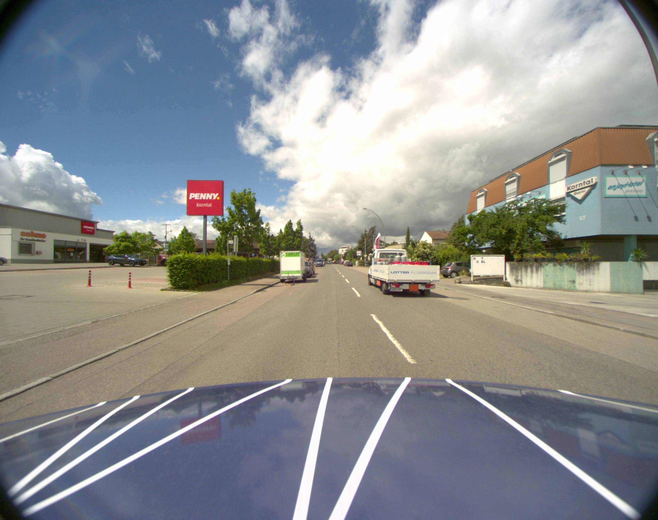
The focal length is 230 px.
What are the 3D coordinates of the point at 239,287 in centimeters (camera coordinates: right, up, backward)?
(-546, -151, -1385)

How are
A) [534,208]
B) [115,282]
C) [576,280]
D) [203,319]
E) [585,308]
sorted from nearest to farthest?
1. [203,319]
2. [585,308]
3. [115,282]
4. [576,280]
5. [534,208]

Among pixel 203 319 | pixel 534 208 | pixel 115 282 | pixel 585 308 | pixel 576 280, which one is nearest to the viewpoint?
pixel 203 319

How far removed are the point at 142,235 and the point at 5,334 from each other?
6396 centimetres

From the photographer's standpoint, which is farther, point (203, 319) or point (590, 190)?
point (590, 190)

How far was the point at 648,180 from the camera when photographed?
16.0 m

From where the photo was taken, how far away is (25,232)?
2760cm

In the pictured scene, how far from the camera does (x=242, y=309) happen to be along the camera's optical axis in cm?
847

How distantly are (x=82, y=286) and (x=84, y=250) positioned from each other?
3321cm

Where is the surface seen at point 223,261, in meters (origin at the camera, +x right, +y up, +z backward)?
(-6.69, 0.07, -14.48)

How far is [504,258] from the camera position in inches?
640

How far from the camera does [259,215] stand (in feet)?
64.1

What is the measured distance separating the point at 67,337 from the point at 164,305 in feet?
11.3

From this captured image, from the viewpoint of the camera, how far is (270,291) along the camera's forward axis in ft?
43.5

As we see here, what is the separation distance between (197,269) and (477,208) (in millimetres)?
32007

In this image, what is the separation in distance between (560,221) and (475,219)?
6.96 m

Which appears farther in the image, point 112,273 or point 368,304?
point 112,273

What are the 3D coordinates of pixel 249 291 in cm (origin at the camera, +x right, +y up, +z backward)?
(-435, -155, -1246)

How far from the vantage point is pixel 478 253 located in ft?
76.8

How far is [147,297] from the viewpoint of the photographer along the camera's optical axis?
384 inches

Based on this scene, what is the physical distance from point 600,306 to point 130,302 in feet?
59.7

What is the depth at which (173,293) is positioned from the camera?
10743 millimetres

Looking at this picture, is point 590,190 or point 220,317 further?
point 590,190
